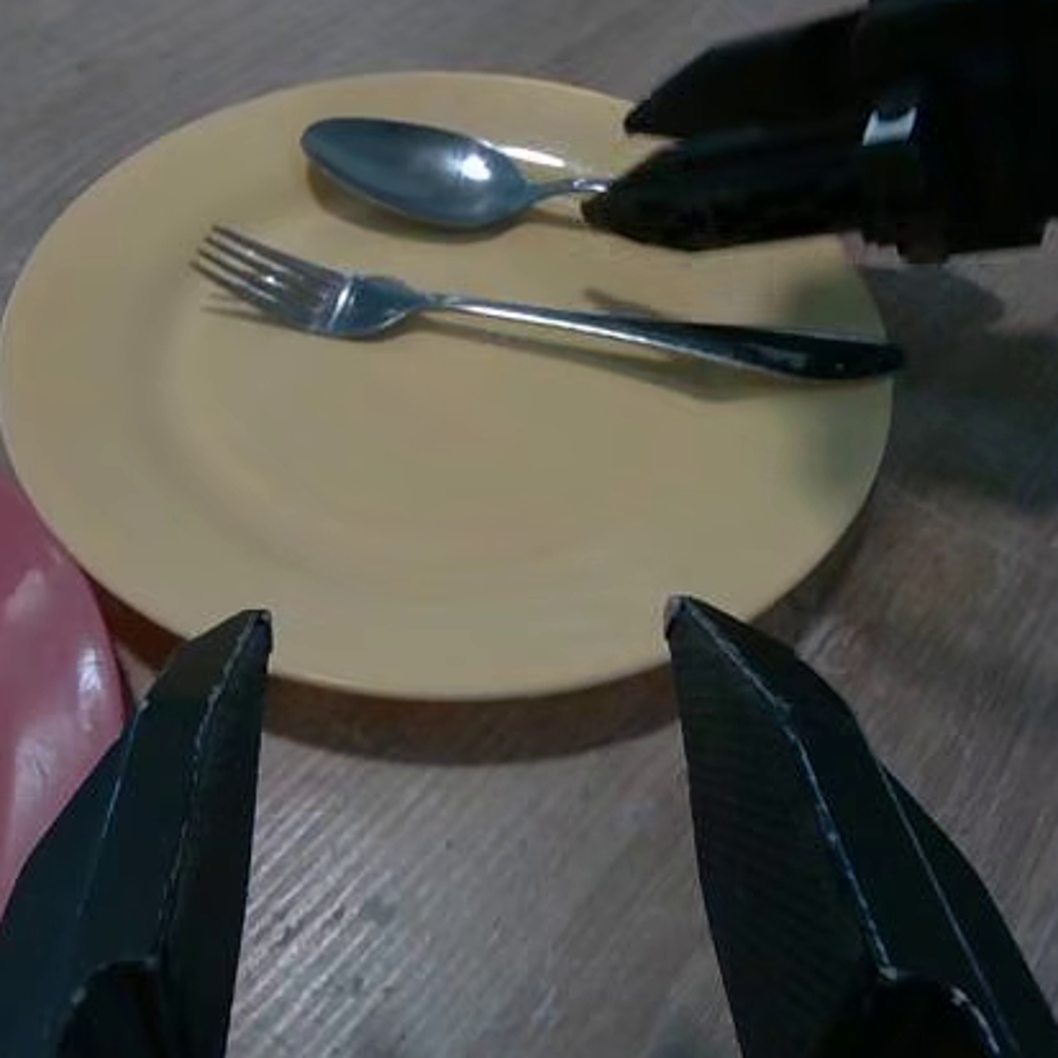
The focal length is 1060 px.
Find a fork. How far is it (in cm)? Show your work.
Pixel: (316, 298)
Endpoints: (195, 267), (838, 378)
Size in the image = sqrt((838 - 195)**2 + (378 - 267)**2) = 653 px
True size ~ 17.3 cm
Distance = focal length * true size / size in the image = 1060 * 17.3 / 653 = 28.1 cm
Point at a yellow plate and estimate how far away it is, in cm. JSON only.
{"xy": [462, 511], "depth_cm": 24.8}
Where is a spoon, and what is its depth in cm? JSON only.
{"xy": [447, 178], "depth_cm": 30.9}
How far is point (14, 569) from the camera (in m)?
0.224
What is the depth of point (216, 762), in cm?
7.9
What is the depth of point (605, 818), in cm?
21.3
